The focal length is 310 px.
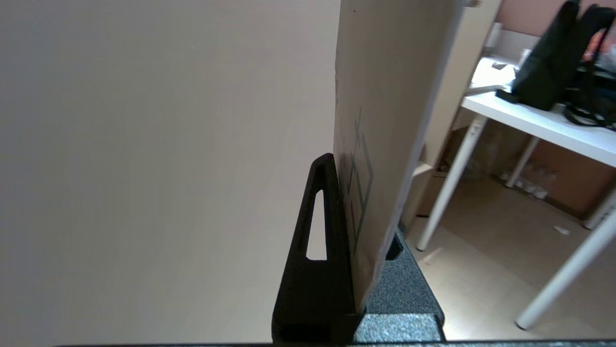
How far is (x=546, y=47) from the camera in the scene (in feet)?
3.222

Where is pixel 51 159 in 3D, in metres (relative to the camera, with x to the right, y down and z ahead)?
(-0.214, -0.017, 0.256)

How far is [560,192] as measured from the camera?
182.2 centimetres

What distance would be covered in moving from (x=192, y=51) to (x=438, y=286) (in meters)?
1.323

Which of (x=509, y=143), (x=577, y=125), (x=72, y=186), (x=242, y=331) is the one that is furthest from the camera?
(x=509, y=143)

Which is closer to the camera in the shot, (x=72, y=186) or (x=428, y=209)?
(x=72, y=186)

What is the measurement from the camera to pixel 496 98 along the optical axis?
111.4cm

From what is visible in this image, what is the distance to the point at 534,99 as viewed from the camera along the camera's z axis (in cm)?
105.2

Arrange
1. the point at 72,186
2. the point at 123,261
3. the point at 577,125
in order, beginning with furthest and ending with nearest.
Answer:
the point at 577,125
the point at 123,261
the point at 72,186

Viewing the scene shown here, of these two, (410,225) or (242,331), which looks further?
(410,225)

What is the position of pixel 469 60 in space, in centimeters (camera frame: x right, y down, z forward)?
(52.0, -38.8, 100.6)

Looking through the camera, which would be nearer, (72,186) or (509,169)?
(72,186)

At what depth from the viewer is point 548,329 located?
46.71 inches

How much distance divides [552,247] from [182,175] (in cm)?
189.1

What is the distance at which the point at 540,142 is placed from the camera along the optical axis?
180.3cm

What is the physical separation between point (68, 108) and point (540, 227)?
208.9 cm

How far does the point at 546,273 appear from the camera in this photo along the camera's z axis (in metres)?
1.433

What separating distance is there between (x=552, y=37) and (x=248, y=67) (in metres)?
1.097

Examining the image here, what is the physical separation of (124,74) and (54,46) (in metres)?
0.047

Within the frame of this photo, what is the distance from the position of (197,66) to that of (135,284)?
267 millimetres

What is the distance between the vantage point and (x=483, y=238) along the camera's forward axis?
1.571 metres

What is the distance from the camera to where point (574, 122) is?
980mm

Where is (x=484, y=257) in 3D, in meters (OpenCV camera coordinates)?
(0.826, 0.365, 1.465)
